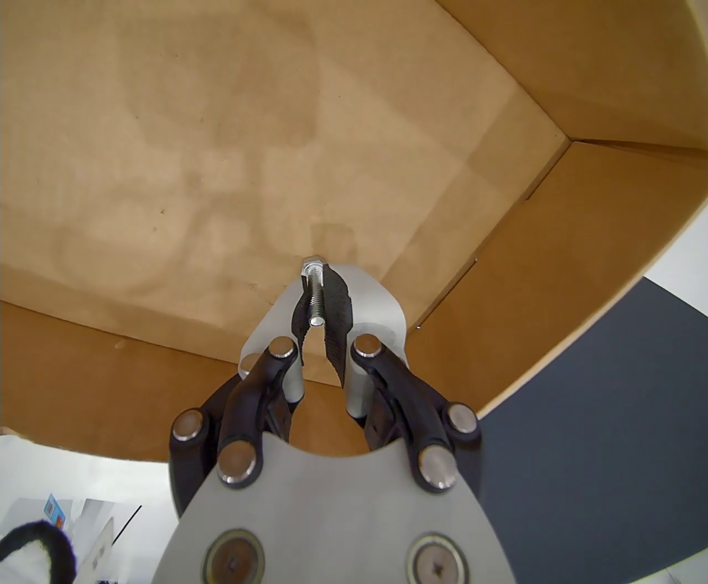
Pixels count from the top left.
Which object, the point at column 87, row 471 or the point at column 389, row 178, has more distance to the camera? Probably the point at column 87, row 471.
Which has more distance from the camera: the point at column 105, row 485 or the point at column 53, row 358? Probably the point at column 105, row 485.
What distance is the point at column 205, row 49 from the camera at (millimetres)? It's roughly 87 millimetres from the lens.
